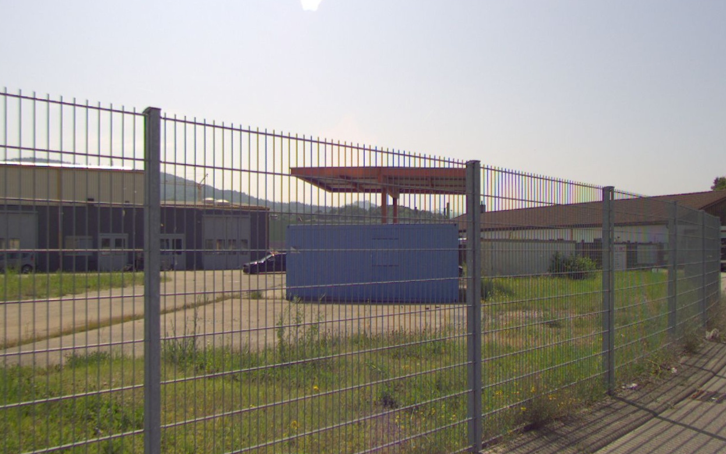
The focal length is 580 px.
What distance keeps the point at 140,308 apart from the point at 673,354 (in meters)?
14.1

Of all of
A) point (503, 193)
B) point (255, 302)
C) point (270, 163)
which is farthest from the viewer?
point (255, 302)

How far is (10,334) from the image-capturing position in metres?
11.6

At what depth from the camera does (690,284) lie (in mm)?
8753

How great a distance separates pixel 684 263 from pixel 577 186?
359 cm

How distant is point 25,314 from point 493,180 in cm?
1489

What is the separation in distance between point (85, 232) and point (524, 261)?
3444 centimetres

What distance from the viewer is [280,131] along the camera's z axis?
3.13 m

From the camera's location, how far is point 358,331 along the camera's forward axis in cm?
1049

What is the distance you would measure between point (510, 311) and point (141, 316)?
9.68 m

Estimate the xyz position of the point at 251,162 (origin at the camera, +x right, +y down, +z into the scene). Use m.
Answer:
(-0.59, -0.33, 3.03)

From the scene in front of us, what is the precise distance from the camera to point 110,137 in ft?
7.90

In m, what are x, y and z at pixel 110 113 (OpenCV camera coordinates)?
(-1.08, -0.47, 2.42)

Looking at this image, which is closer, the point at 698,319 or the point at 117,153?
the point at 117,153

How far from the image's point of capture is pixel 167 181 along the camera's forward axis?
2.59 metres

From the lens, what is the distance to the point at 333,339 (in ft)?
33.0

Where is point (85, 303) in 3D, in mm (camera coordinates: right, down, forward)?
(-8977, 2377, 17977)

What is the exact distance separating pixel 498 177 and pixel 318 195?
1892 mm

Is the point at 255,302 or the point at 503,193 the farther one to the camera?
the point at 255,302

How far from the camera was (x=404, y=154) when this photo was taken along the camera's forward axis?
3.38 m

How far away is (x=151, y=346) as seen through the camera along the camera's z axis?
10155mm

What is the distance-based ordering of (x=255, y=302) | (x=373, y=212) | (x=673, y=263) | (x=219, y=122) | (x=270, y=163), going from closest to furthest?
(x=219, y=122) → (x=270, y=163) → (x=373, y=212) → (x=673, y=263) → (x=255, y=302)

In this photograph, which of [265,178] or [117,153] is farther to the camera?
[265,178]
